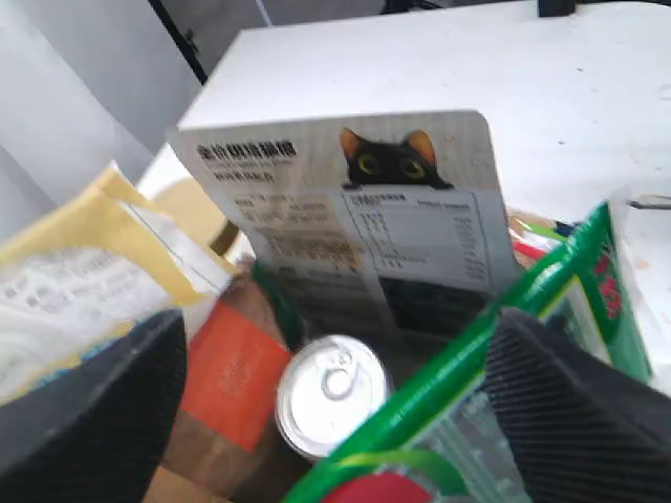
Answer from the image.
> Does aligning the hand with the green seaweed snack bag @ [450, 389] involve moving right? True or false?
True.
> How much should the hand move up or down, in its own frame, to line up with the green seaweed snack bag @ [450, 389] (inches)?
Go 3.9in down.
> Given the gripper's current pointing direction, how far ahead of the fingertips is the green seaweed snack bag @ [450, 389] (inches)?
4.7in or so.
